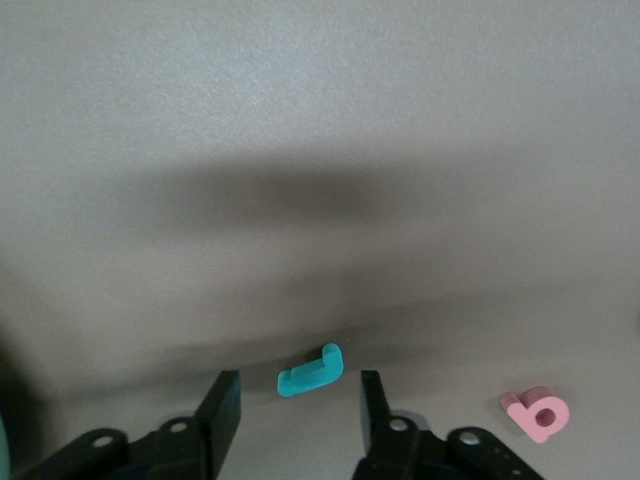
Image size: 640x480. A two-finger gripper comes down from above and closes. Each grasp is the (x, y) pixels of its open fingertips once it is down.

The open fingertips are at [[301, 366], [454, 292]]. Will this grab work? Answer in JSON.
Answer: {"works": false, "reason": "finger_hits_object"}

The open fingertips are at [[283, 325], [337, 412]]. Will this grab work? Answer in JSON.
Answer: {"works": true}

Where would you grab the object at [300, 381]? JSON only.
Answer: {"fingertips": [[240, 409], [385, 329]]}

